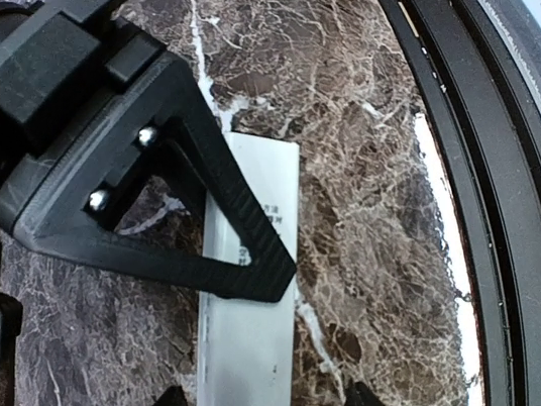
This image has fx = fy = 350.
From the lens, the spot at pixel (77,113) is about 0.075 m away.
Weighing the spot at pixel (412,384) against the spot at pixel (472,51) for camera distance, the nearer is the spot at pixel (412,384).
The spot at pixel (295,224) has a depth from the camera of 0.119 m.
